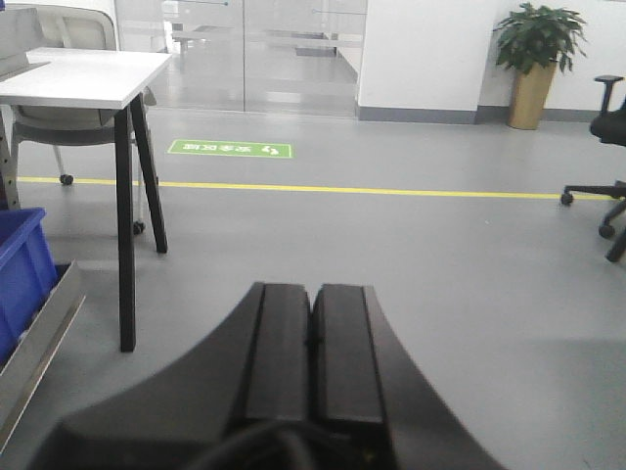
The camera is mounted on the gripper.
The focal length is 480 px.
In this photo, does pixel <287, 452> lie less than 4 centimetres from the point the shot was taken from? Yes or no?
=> No.
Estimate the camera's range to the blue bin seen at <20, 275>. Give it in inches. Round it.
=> Roughly 36 inches from the viewpoint.
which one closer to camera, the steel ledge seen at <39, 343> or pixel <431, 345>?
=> The steel ledge seen at <39, 343>, it seems.
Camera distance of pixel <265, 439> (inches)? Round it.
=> Looks like 3 inches.
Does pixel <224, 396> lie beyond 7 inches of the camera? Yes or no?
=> No.
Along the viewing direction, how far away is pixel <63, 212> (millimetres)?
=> Approximately 2202 millimetres.
